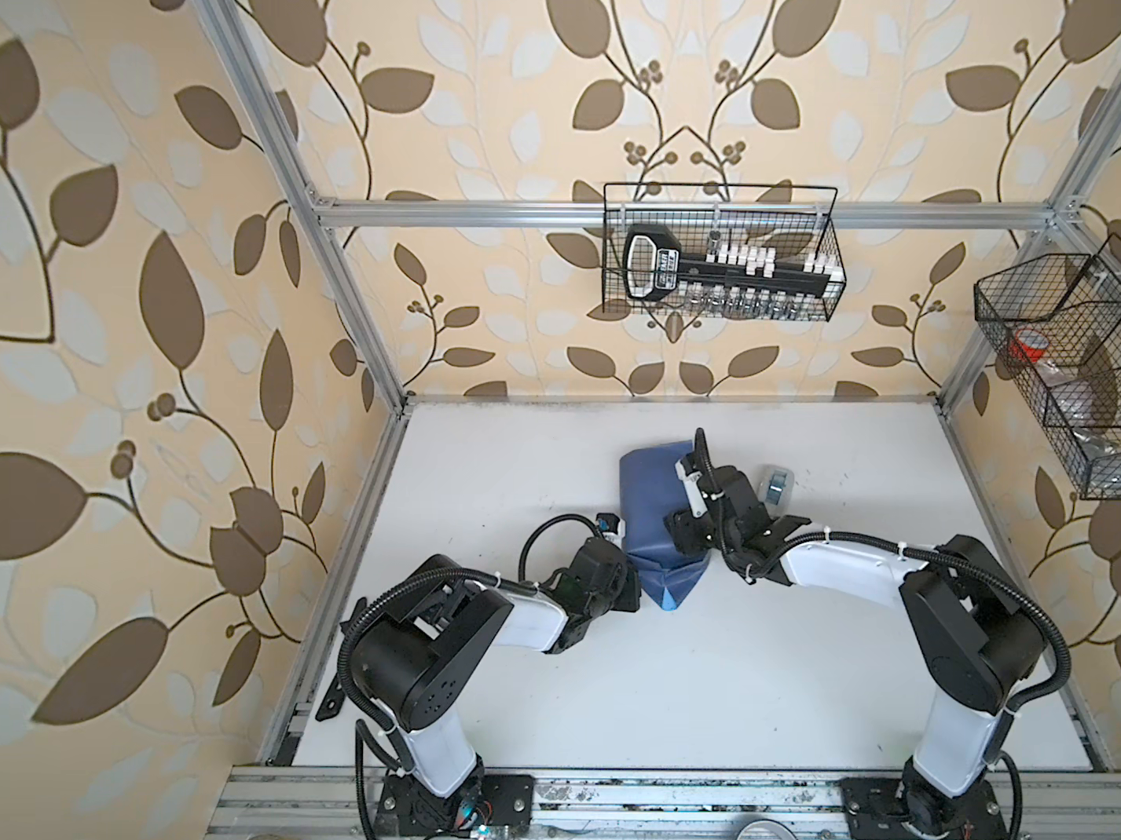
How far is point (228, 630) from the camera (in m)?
0.779
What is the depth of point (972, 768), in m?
0.608
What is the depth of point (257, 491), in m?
0.834
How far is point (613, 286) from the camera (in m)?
0.938
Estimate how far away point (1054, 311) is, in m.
0.905
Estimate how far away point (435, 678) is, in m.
0.470
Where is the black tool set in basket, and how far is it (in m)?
(727, 279), 0.865 m
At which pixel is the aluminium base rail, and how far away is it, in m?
(248, 806), 0.771 m
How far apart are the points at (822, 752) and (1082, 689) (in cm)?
43.8
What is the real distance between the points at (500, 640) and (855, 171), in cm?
84.3
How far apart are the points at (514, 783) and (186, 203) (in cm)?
83.3
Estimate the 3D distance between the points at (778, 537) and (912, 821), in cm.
40.3
